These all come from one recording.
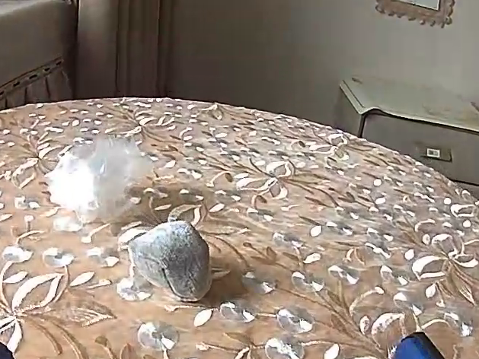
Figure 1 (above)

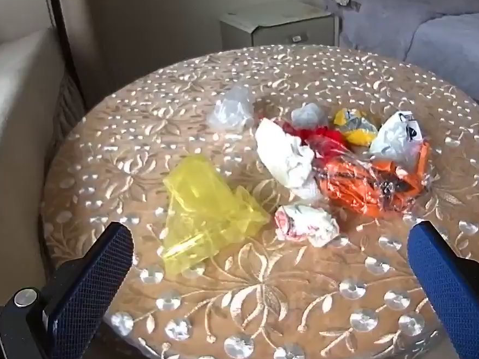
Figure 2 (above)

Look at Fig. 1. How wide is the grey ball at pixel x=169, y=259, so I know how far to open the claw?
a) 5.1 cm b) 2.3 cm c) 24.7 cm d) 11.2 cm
a
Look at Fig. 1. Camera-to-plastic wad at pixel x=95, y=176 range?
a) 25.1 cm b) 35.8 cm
b
